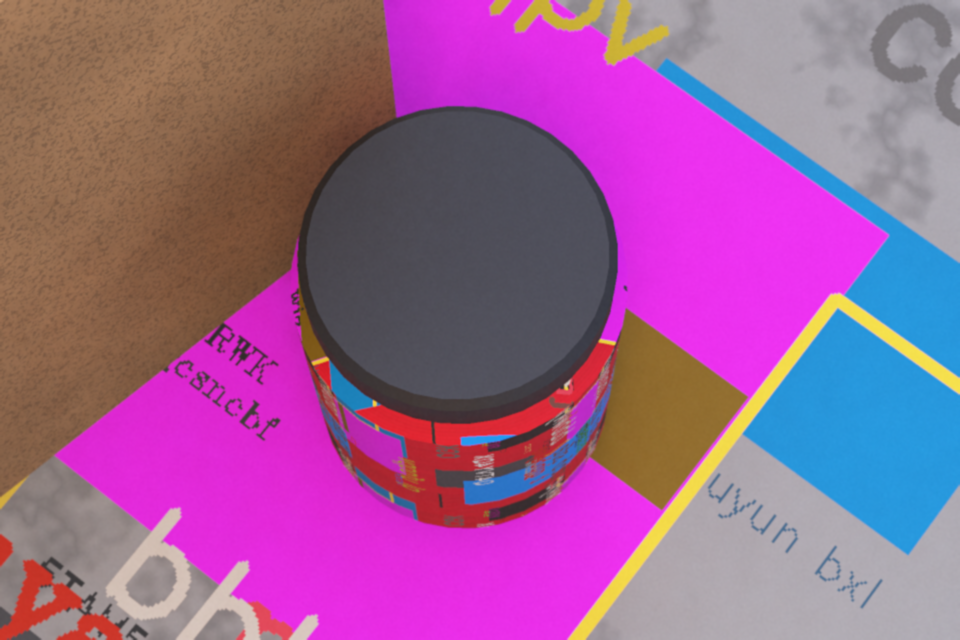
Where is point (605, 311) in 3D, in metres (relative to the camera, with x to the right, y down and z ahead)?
(0.026, -0.002, 0.477)

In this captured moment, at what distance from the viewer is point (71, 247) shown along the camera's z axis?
1.593 ft

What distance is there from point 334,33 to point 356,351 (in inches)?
2.79

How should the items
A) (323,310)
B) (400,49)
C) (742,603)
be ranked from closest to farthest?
1. (323,310)
2. (742,603)
3. (400,49)

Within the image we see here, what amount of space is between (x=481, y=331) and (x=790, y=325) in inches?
5.67

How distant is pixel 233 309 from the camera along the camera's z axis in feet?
1.94

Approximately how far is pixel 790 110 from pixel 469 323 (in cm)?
17.0

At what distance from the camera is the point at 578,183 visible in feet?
1.58

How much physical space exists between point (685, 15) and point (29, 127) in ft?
0.79

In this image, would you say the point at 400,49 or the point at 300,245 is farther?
the point at 400,49

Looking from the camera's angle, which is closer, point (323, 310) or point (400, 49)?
point (323, 310)

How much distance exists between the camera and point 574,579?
1.888 feet

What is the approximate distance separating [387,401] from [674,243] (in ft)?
0.48

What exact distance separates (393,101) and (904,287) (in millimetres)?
145

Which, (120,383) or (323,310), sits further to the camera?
(120,383)

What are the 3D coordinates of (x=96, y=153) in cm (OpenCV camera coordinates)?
(-7.6, -3.3, 45.6)

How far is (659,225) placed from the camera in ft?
1.98

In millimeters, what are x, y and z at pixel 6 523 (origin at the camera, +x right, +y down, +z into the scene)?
(-120, 51, 581)

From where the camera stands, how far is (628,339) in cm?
59.3

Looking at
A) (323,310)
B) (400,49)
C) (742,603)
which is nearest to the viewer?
(323,310)

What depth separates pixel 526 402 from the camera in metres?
0.48

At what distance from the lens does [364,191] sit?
48.3 cm

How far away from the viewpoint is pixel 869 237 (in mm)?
601
